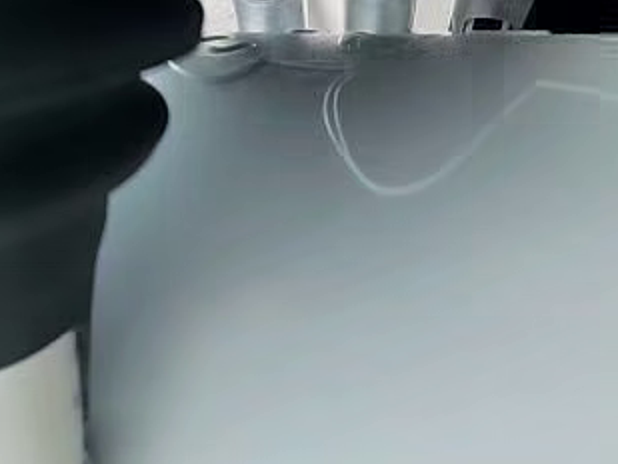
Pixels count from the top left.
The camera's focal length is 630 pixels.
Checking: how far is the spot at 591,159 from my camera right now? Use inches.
3.7 in
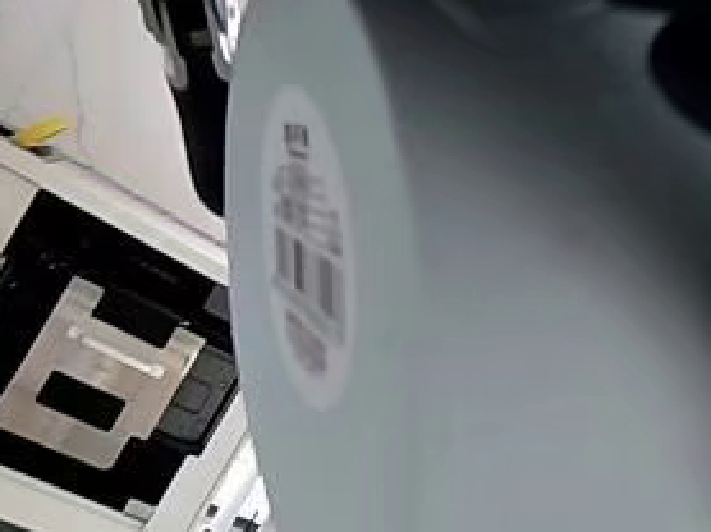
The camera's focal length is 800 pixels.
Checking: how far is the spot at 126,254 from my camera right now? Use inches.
70.5 in
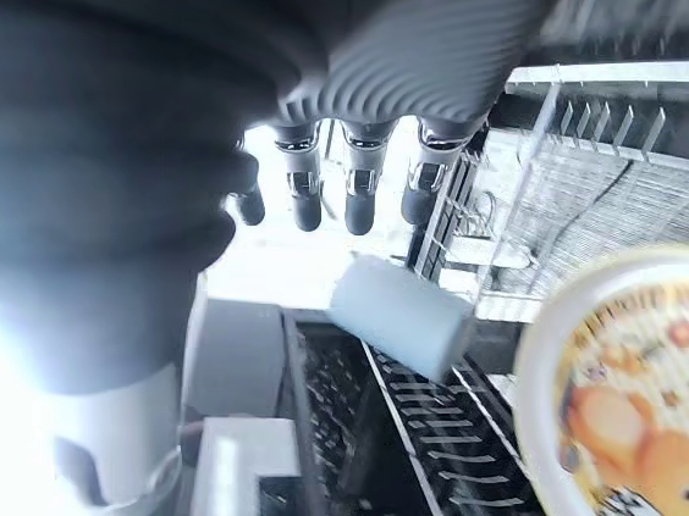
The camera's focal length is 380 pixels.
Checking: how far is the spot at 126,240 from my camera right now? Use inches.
1.9 in
